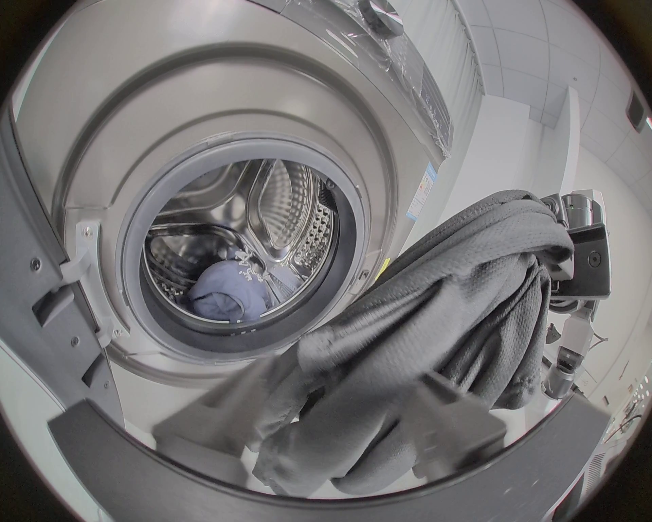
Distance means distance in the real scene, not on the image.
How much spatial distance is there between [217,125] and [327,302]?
311mm

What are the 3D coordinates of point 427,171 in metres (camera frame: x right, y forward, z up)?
(0.200, 0.295, 0.173)

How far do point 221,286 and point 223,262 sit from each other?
0.069 meters

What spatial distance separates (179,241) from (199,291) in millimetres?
181

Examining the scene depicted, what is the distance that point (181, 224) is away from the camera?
34.9cm

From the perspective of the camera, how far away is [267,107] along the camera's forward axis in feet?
0.382

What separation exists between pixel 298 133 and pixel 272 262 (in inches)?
18.44

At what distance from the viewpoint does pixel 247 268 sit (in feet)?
1.653

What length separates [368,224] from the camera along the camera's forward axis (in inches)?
11.13

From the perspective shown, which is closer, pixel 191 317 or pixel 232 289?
pixel 191 317

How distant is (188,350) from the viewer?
18.6 centimetres

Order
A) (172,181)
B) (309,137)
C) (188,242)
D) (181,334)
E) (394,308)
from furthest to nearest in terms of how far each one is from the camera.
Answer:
(188,242) > (181,334) > (309,137) > (172,181) > (394,308)

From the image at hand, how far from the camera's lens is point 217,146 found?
4.31 inches

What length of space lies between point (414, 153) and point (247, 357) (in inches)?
17.36

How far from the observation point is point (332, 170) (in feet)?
0.602

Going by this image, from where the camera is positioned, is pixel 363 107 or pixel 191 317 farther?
pixel 191 317

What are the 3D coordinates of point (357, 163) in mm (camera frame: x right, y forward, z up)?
(40, 205, 121)

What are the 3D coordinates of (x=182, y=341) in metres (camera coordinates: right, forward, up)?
(-0.186, 0.178, -0.106)

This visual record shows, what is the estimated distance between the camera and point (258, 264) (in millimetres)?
548

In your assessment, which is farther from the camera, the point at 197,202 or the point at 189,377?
the point at 197,202

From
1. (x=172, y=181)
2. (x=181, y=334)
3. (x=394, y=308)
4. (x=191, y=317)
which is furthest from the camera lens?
(x=191, y=317)

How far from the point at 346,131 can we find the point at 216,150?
136mm

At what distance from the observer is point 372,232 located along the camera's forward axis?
0.989 ft
